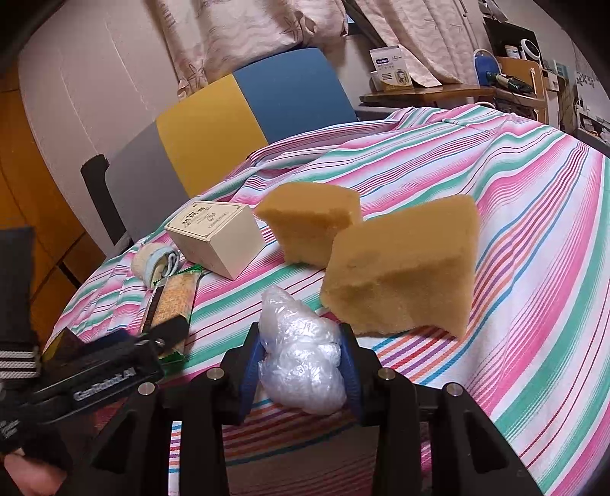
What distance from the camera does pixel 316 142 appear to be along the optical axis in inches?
16.13

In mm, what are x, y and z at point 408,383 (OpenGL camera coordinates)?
(39, -41, -69)

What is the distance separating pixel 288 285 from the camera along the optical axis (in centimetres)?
17.3

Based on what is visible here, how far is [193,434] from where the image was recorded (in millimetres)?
47

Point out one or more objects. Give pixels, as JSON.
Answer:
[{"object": "striped cloth", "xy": [514, 228]}]

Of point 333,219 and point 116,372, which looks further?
point 333,219

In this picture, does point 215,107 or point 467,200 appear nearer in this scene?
point 467,200

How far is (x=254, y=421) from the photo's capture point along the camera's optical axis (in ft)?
0.329

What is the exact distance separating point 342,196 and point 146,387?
0.454ft

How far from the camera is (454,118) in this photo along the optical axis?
33.3cm

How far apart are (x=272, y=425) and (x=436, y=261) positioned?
0.105 m

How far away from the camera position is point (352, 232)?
0.374 ft

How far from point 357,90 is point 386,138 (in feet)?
3.159

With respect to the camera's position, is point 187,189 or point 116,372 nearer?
point 116,372

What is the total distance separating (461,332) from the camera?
8.9 cm

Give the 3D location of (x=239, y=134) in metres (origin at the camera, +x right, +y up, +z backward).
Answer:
(-0.225, 0.489, -0.751)

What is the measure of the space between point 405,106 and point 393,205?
824mm

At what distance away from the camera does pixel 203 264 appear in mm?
225
